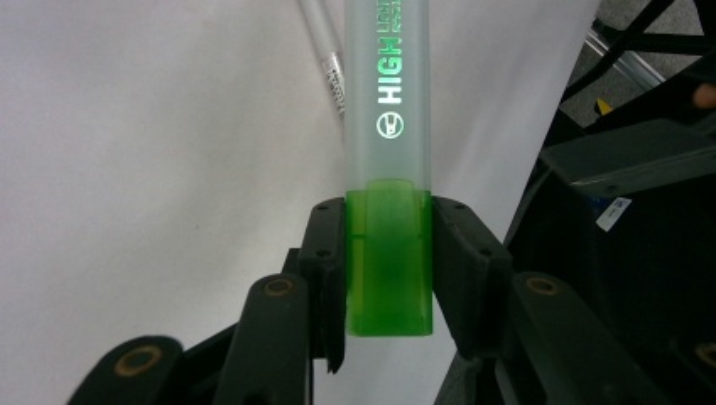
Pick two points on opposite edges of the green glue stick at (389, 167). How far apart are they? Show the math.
Actual size: about 1.9 cm
Edge pixels: (349, 168), (430, 167)
Size in pixels = sqrt((430 - 349)^2 + (168 - 167)^2) = 81 px
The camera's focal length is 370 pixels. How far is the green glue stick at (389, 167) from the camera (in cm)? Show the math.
Depth = focal length * actual size / size in pixels = 370 * 1.9 / 81 = 8.7 cm
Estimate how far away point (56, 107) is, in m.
0.147
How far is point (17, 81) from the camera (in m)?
0.144
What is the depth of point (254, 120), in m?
0.170
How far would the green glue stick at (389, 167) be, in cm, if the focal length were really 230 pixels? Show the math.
Depth = focal length * actual size / size in pixels = 230 * 1.9 / 81 = 5.4 cm
